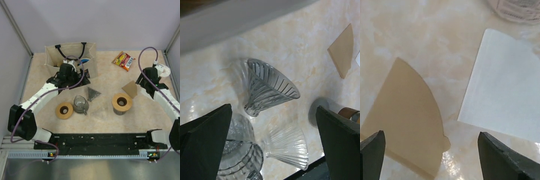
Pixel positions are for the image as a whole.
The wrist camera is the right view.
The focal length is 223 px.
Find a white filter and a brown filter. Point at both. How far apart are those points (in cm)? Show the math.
White filter: pixel (514, 96), depth ≈ 25.7 cm
Brown filter: pixel (406, 119), depth ≈ 28.0 cm
Difference across the image ≈ 13.1 cm
Depth difference = 28.0 - 25.7 = 2.3 cm
Straight-line distance = √(difference across the image² + depth difference²) = √(13.1² + 2.3²) = 13.3 cm
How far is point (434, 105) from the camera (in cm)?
27.4
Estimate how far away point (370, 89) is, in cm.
28.9
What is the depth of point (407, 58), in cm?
28.0
